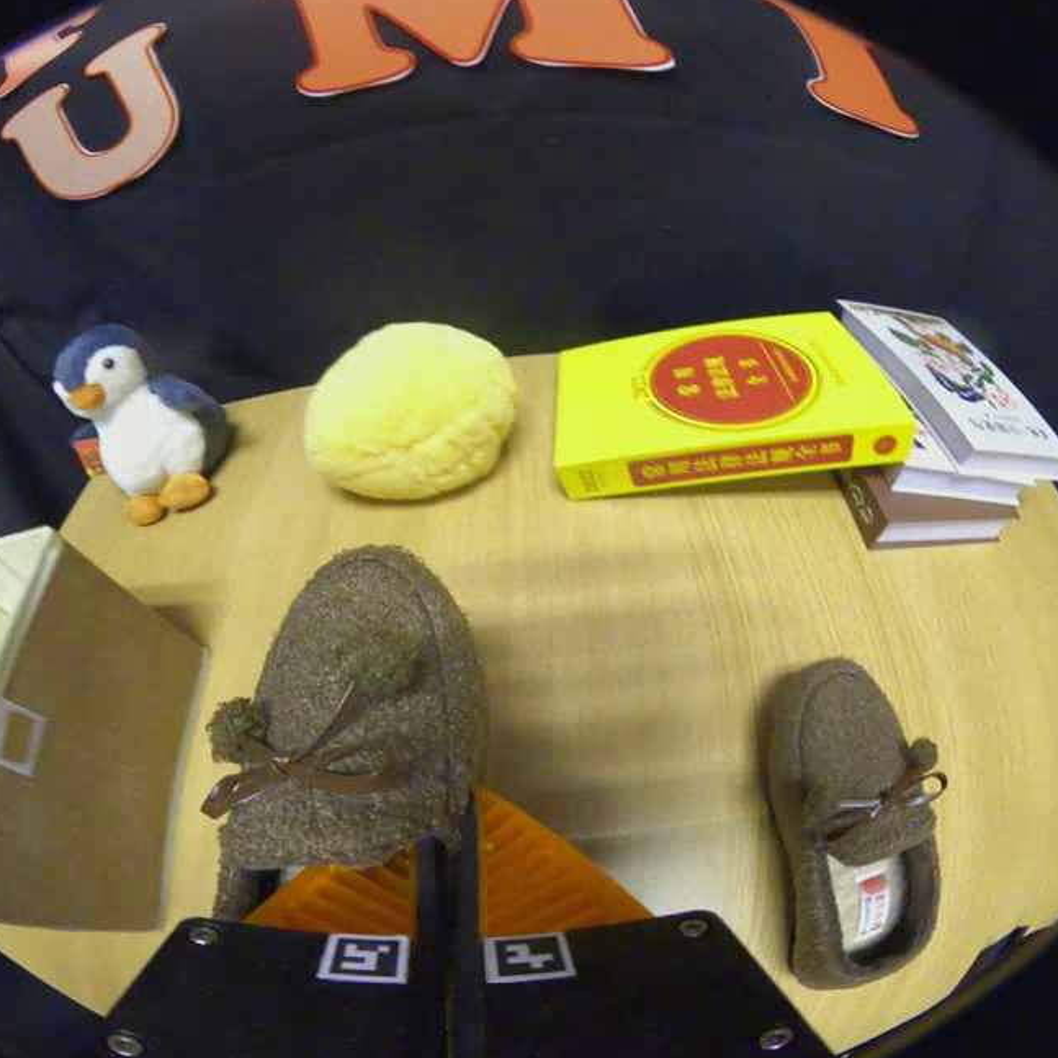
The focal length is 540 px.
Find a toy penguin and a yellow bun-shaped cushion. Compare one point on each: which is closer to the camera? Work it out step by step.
Toy penguin: at (162, 427), depth ≈ 43.1 cm
Yellow bun-shaped cushion: at (409, 411), depth ≈ 33.9 cm
Compare the depths: 33.9 < 43.1
Closer: yellow bun-shaped cushion
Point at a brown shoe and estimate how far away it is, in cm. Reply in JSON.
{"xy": [852, 784], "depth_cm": 17.7}
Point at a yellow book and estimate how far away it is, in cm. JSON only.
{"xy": [736, 399], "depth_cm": 32.1}
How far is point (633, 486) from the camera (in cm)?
35.6
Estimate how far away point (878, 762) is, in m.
0.18
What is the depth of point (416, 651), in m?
0.14
